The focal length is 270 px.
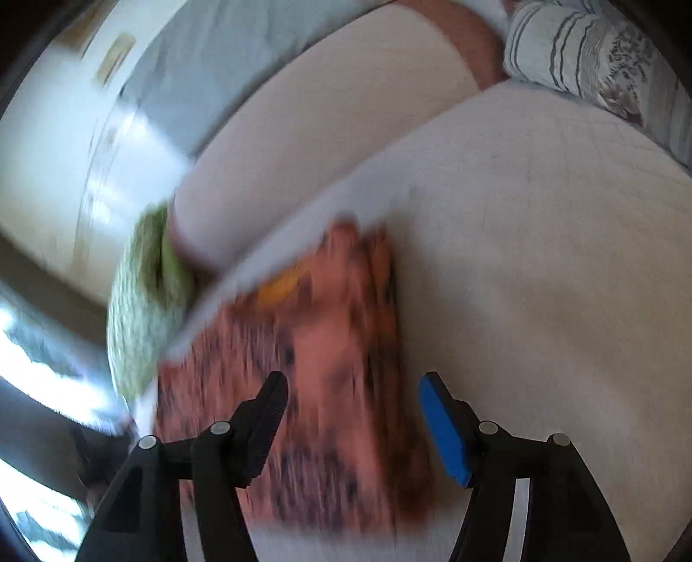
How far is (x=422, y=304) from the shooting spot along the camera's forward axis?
187mm

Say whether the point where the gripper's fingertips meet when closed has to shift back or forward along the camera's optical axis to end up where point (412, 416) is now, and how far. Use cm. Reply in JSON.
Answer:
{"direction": "forward", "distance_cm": 2.4}

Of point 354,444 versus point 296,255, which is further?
point 296,255

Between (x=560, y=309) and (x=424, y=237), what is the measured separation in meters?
0.127

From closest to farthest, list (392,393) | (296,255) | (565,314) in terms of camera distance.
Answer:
(565,314)
(392,393)
(296,255)

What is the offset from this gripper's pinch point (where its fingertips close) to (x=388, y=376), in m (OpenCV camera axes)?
(0.024, 0.012, 0.038)

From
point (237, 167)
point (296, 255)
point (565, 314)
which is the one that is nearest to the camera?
point (565, 314)

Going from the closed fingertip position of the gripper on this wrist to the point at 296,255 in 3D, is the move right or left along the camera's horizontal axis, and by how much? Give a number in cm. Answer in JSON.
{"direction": "left", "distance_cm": 7.2}

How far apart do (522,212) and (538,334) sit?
9.8 centimetres

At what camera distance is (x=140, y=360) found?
536 millimetres

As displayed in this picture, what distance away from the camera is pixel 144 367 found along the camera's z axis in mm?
558

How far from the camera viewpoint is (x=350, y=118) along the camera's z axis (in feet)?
1.132

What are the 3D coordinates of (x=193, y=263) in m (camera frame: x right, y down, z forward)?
(-0.374, -0.094, 0.548)

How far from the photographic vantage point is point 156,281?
0.494m

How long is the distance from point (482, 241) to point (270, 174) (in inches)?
15.03

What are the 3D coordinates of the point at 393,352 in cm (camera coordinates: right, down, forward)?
(3.0, 3.5, 18.0)

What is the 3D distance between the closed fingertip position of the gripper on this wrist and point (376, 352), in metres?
0.047

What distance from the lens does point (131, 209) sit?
2.349 feet

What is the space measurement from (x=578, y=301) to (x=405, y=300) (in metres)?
0.125

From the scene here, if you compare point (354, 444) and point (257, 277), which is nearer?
point (354, 444)

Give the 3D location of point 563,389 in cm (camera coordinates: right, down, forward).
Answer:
(11.4, 4.6, 10.1)

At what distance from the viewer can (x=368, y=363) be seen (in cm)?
16.8

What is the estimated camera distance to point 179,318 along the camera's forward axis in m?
0.520

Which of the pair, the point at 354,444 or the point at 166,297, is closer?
the point at 354,444

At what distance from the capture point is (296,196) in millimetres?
435

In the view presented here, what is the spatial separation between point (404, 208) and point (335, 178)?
0.681 ft

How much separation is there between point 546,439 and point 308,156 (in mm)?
462
